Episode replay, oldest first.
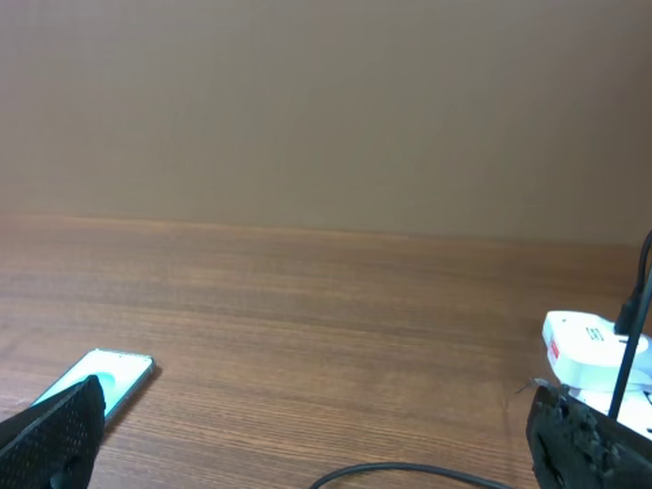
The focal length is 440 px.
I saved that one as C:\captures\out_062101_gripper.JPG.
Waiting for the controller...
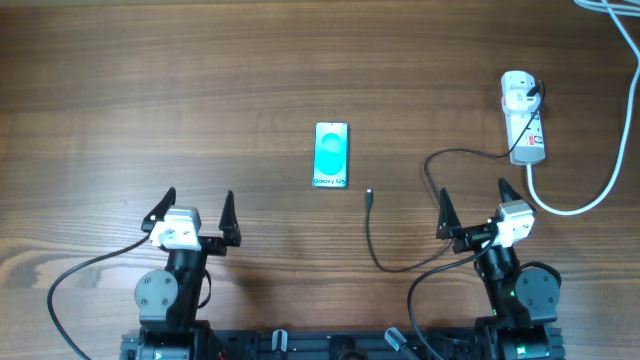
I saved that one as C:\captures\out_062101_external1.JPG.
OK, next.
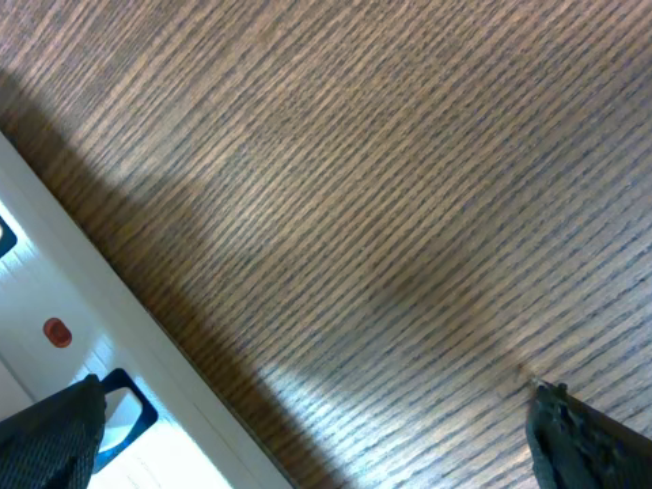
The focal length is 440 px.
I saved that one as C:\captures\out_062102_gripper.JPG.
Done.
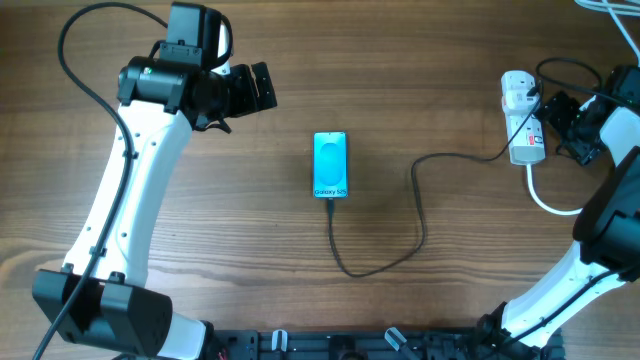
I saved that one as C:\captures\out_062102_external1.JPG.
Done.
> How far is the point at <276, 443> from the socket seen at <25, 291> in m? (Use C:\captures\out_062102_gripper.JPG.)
0.072 m
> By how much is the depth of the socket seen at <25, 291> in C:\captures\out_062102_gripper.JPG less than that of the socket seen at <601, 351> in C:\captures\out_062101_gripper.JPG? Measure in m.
0.215 m
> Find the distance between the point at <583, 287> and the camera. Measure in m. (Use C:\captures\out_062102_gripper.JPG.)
0.096 m
